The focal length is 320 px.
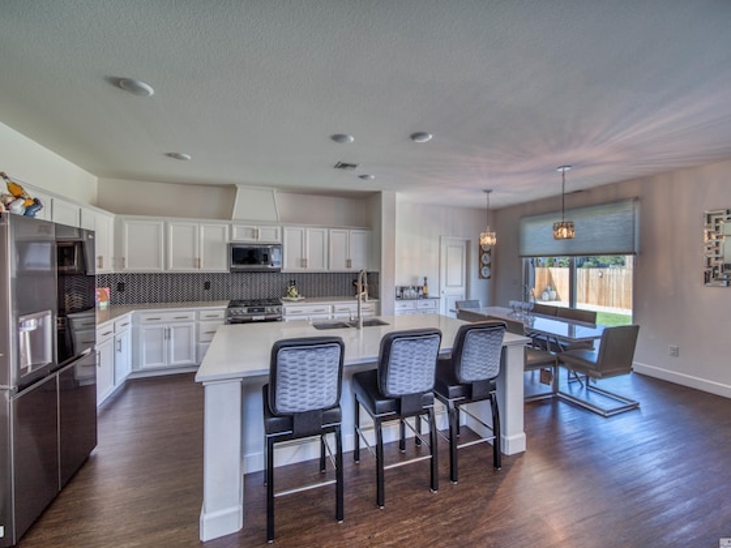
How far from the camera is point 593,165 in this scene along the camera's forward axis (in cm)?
369

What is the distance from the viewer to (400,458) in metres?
2.42

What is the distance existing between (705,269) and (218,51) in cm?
525

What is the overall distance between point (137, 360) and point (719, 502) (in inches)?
209

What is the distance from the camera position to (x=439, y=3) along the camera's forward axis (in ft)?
4.60

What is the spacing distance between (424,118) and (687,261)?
384 cm

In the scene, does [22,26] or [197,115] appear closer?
[22,26]

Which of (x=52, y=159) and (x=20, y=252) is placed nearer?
(x=20, y=252)

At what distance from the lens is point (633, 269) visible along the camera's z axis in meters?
4.52

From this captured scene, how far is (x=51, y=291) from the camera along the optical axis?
5.88ft

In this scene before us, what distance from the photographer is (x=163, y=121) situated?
254 centimetres

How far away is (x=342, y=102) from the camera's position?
7.42ft

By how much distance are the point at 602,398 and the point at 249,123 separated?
14.6 ft

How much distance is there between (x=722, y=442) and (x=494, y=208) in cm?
475

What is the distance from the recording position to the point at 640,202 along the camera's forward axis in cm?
437

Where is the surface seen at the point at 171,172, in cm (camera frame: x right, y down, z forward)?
(-247, -129, 401)

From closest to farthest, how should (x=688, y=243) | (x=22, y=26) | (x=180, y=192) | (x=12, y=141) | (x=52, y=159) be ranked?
(x=22, y=26) → (x=12, y=141) → (x=52, y=159) → (x=688, y=243) → (x=180, y=192)

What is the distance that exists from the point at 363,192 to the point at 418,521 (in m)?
4.33

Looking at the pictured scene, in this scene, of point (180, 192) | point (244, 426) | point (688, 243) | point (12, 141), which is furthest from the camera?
point (180, 192)

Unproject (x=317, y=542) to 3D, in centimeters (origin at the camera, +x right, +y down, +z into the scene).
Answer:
(-25, 141, 168)

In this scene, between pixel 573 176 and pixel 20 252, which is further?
pixel 573 176

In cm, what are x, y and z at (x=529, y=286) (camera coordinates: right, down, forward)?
(307, 24, 615)

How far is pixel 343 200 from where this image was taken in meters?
5.56
